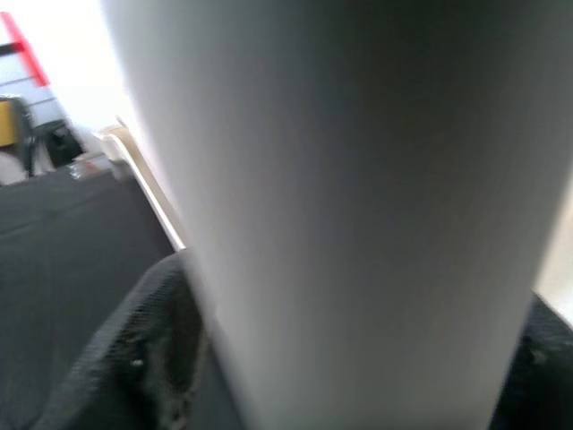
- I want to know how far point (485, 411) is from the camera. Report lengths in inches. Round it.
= 3
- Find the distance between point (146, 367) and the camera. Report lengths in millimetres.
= 63
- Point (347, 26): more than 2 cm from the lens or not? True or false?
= True
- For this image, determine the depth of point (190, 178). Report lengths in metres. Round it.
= 0.06
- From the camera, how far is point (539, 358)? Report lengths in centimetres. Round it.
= 6
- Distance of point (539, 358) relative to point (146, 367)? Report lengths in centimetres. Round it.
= 7
